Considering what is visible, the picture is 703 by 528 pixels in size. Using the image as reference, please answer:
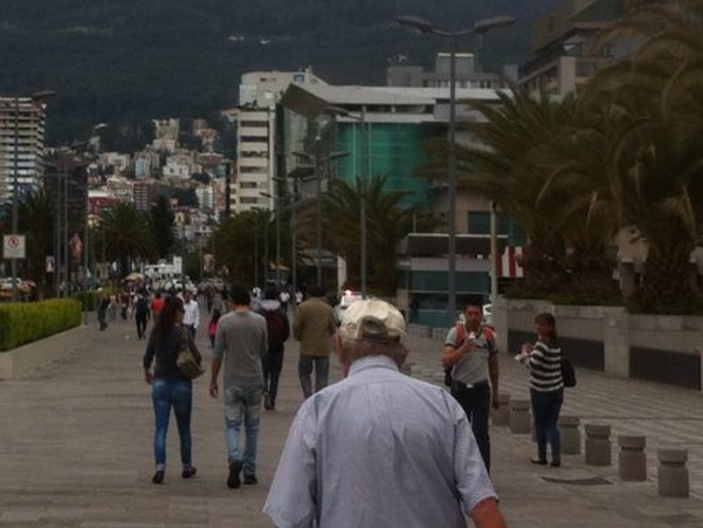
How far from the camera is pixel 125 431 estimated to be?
2369 centimetres

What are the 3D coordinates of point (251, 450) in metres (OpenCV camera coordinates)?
(-0.88, 1.64, 16.90)

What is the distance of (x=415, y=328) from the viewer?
77.9 meters

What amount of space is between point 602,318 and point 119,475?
32.9 meters

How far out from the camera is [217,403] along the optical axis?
30129mm

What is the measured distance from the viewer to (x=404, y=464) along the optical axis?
5.22 m

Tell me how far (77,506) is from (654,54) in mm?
21334

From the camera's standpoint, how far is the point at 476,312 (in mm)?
17855

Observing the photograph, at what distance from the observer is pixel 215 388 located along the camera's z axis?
56.4ft

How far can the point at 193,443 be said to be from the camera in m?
21.9

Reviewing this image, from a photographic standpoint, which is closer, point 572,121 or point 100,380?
point 100,380

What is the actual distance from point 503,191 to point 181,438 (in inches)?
1473

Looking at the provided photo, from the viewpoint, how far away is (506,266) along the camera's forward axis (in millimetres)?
68844

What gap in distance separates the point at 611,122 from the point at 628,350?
4.98 meters

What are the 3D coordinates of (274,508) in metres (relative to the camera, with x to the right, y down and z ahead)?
(-0.21, 0.67, 5.33)

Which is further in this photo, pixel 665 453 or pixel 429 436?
pixel 665 453

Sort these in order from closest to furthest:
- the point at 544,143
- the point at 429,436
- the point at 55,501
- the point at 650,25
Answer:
the point at 429,436
the point at 55,501
the point at 650,25
the point at 544,143

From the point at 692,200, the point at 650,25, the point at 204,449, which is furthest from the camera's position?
the point at 692,200

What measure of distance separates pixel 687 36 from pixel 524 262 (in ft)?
83.5

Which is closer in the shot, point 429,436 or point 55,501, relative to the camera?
point 429,436

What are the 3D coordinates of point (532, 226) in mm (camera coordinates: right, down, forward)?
(5039, -1048, 53729)

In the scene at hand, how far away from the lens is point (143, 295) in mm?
64178

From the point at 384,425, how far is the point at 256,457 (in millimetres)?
13391
